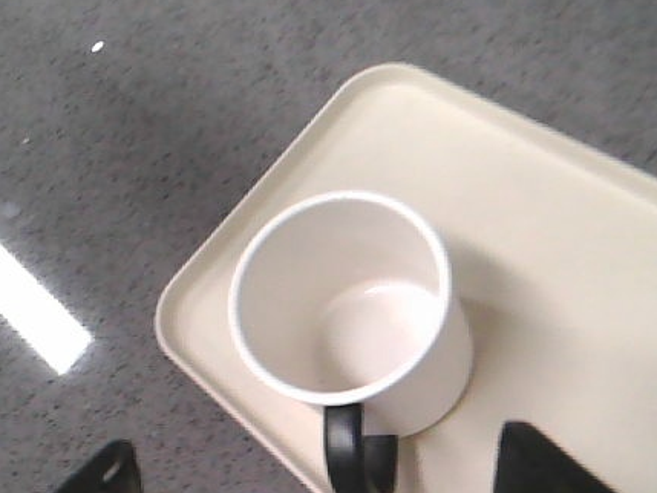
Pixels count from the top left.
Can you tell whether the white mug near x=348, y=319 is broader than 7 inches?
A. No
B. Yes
A.
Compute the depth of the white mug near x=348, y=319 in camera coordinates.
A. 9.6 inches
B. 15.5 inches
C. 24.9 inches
B.
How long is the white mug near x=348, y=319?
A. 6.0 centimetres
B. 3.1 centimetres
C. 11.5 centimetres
C.
